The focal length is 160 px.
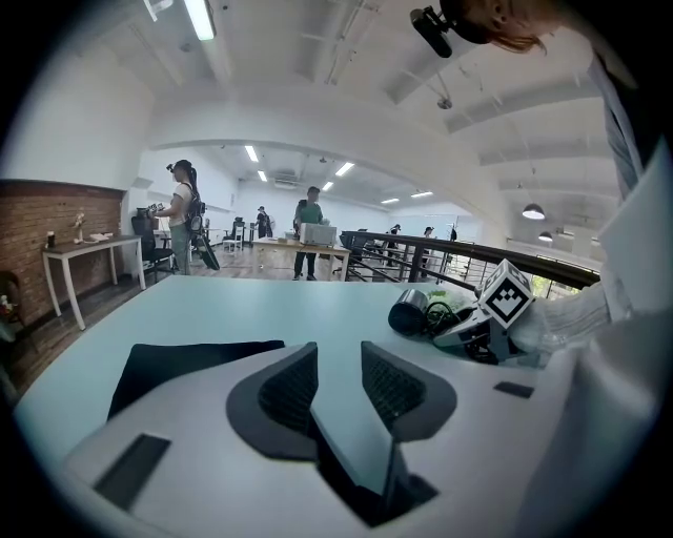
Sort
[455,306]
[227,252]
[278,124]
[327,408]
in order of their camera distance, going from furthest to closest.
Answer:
[227,252]
[278,124]
[455,306]
[327,408]

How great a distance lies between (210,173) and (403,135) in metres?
5.02

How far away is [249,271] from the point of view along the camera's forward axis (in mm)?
2915

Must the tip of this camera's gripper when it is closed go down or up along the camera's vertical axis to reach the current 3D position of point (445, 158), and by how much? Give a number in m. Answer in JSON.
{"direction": "up", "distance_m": 2.398}

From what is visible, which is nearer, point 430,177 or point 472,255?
point 472,255

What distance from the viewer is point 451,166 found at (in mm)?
2686

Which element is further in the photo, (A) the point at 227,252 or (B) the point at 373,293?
(A) the point at 227,252

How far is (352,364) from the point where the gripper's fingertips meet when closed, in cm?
15.2

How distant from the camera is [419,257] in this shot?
113.3cm

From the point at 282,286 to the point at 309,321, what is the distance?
0.707ft

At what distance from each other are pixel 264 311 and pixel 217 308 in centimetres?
11.2

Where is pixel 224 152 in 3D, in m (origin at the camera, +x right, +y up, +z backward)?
(-3.398, 3.468, -3.538)

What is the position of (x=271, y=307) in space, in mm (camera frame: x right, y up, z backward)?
(-158, -96, -360)

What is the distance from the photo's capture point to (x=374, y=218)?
5.80 metres

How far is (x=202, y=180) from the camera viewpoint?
3.15m

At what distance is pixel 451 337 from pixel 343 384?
0.686 ft

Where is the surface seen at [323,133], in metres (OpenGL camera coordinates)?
(-0.205, 1.953, -1.899)

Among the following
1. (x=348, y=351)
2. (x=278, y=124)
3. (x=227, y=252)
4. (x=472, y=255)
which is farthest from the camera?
(x=227, y=252)

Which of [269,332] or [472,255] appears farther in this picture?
[472,255]

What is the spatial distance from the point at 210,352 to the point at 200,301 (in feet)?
0.71

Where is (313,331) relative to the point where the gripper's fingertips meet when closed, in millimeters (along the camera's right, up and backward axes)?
(-54, -72, -187)

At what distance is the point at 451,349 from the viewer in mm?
265

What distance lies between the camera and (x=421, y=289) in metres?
0.67

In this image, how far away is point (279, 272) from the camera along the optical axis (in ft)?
10.32

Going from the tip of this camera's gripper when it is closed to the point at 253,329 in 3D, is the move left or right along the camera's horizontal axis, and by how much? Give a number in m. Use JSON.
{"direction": "left", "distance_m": 0.165}

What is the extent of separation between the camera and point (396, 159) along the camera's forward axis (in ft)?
7.56

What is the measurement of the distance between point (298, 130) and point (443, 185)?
2.92 metres
